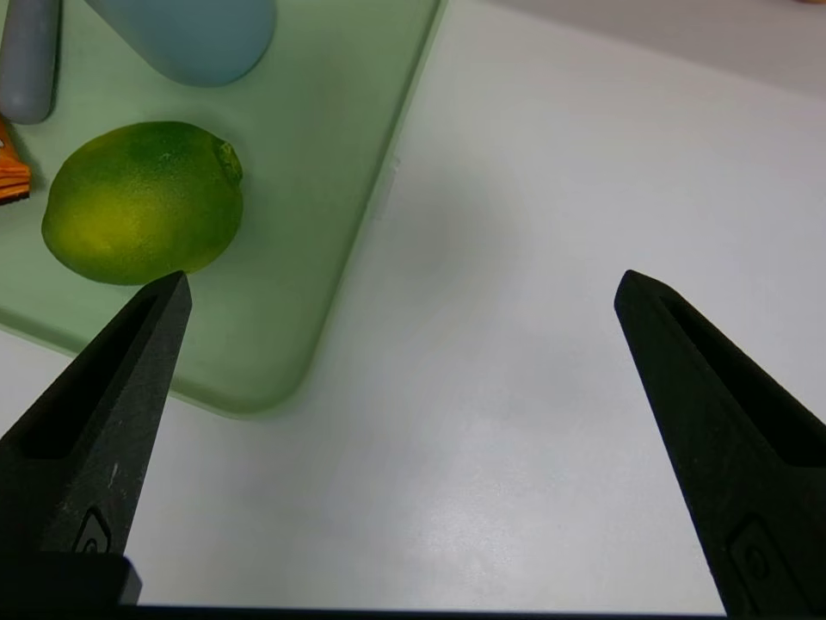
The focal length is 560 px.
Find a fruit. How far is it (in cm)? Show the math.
Pixel: (144, 205)
Edges: (47, 203), (242, 203)
Size in pixels = 242 - 47 = 195 px
Actual size: about 7.8 cm
Distance from the camera = focal length * actual size / size in pixels = 560 * 7.8 / 195 = 22.4 cm
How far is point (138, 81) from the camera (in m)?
0.279
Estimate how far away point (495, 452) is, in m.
0.261
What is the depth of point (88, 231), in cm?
22.0
